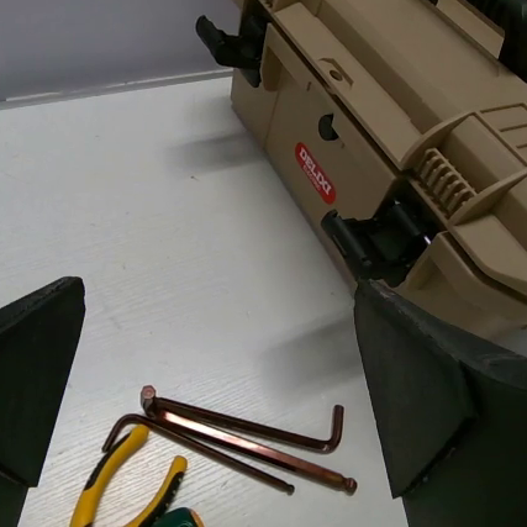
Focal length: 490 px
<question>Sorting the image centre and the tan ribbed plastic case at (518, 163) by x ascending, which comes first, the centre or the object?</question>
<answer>the centre</answer>
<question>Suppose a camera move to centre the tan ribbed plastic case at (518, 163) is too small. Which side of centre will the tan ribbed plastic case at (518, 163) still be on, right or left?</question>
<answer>right</answer>
